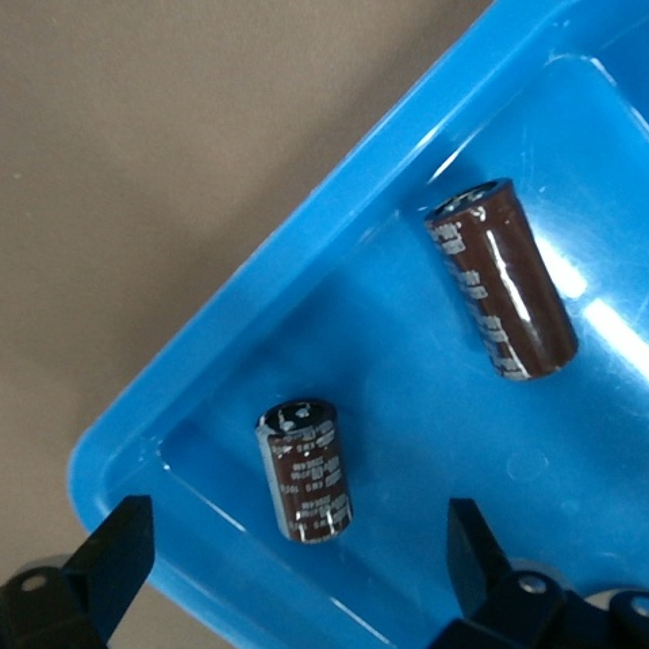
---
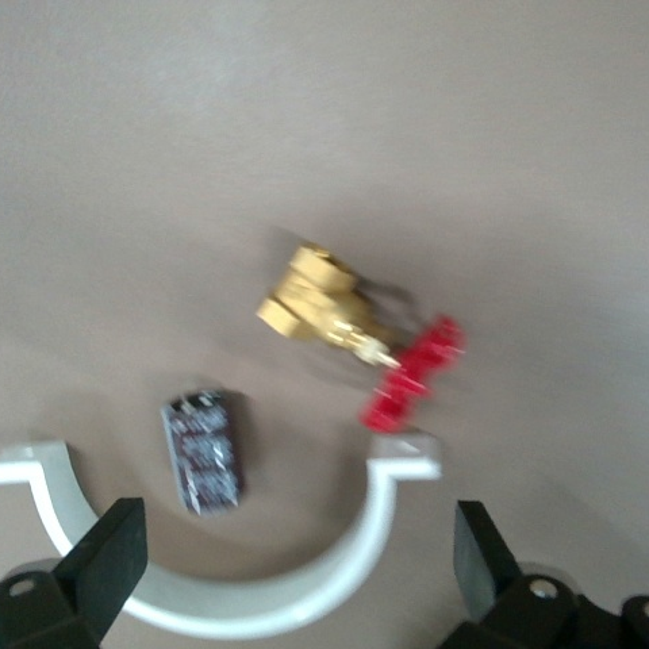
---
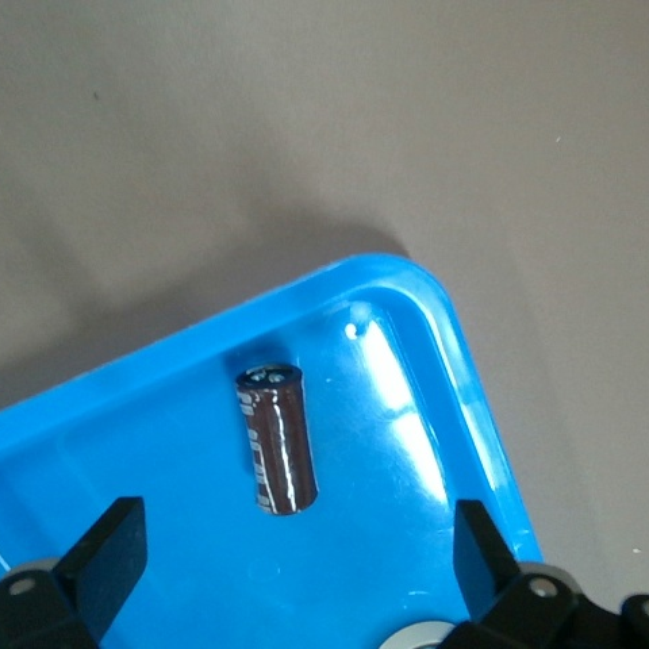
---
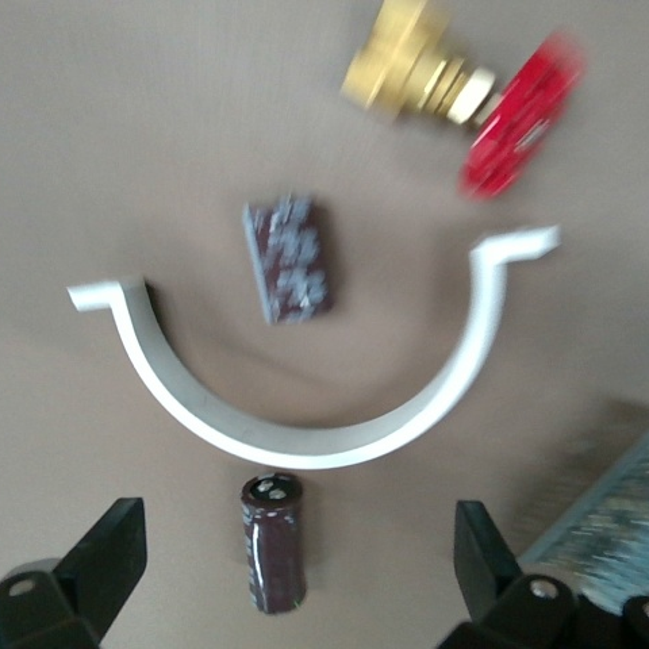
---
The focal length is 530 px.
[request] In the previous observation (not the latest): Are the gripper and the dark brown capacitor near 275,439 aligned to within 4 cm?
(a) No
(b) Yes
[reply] (b)
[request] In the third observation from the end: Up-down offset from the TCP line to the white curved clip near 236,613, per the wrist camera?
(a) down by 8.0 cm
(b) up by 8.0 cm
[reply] (a)
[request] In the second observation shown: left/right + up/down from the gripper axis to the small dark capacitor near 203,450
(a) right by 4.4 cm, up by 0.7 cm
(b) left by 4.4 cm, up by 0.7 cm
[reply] (b)
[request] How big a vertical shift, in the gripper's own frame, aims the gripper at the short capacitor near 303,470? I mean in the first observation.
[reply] Up by 1.1 cm
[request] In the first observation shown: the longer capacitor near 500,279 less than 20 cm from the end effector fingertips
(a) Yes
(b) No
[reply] (a)
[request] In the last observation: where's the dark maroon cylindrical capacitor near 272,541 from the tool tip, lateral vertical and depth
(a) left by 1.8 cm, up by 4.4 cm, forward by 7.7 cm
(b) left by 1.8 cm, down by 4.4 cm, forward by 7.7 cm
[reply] (b)
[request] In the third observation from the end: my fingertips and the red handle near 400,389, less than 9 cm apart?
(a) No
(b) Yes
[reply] (b)
